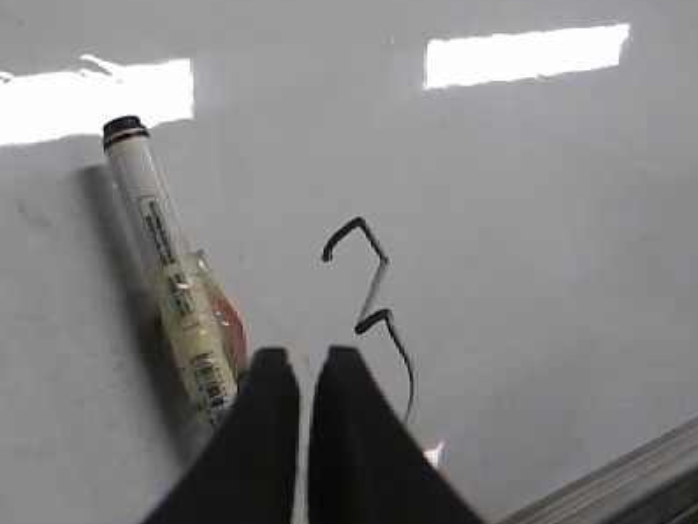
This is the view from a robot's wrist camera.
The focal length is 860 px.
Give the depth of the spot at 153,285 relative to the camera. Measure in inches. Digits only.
10.8
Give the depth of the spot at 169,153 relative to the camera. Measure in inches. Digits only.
12.0
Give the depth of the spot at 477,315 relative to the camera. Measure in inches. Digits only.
14.3
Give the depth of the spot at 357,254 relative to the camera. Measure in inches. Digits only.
13.3
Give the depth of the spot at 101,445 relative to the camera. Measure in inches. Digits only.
10.4
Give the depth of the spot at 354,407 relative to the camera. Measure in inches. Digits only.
3.8
